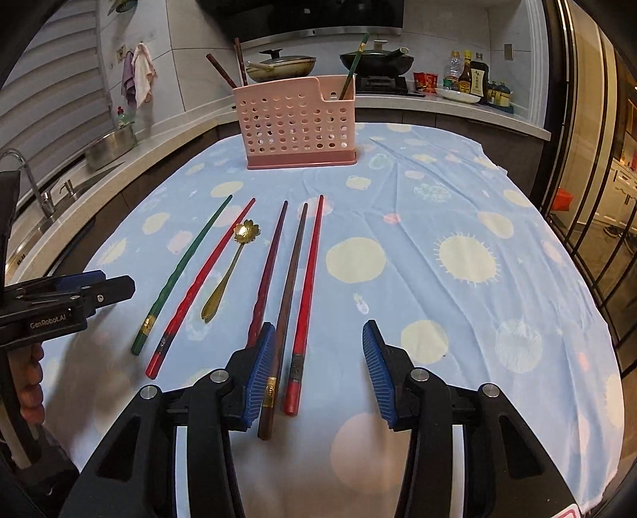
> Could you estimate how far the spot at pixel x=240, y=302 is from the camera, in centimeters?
Around 18.8 cm
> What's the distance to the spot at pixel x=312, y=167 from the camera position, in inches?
Around 14.4 in
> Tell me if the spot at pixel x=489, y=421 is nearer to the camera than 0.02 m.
No
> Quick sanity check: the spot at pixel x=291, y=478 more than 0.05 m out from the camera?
Yes
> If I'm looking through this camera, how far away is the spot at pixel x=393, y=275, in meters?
Around 0.195 m
